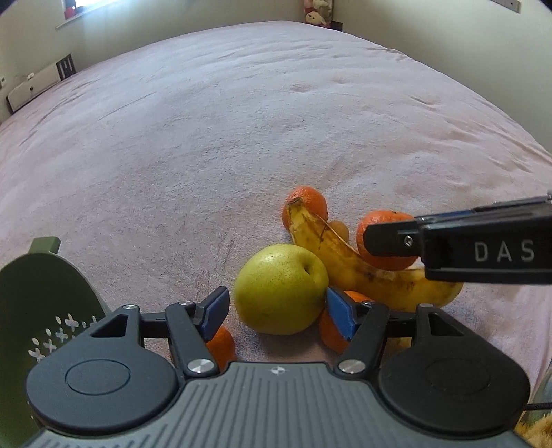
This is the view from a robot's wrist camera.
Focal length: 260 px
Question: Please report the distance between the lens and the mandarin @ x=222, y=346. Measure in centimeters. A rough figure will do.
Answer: That's 15 centimeters.

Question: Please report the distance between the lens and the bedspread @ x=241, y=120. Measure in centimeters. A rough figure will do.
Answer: That's 36 centimeters.

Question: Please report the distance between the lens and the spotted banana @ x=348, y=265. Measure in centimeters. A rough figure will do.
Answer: That's 18 centimeters.

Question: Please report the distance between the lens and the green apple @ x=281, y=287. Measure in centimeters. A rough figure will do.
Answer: That's 14 centimeters.

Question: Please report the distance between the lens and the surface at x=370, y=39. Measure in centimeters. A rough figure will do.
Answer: That's 156 centimeters.

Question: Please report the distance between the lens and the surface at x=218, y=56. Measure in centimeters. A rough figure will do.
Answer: That's 63 centimeters.

